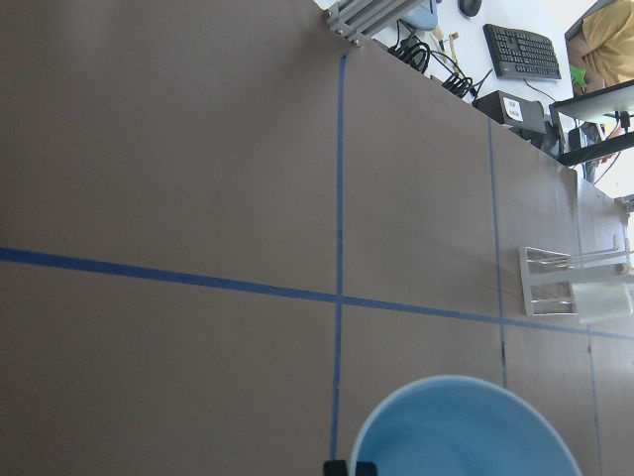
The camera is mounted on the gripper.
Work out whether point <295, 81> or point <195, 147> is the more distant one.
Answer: point <295, 81>
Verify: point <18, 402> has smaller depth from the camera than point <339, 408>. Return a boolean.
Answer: true
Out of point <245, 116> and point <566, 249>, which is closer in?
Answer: point <245, 116>
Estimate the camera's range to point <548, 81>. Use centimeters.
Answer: around 145.6 cm
